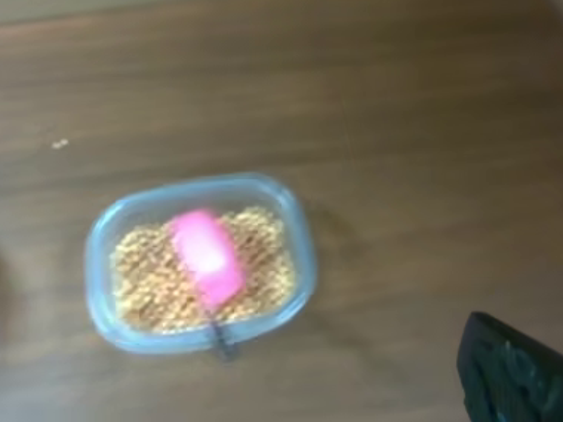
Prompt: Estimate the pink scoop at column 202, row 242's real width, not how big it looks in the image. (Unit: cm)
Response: 3.5 centimeters.

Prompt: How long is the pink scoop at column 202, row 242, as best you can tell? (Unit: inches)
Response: 2.7 inches.

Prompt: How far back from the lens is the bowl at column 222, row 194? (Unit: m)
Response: 0.383 meters.

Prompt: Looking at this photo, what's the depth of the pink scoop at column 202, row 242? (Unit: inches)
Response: 13.3 inches.

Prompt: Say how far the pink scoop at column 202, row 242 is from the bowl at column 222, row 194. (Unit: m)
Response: 0.057 meters.

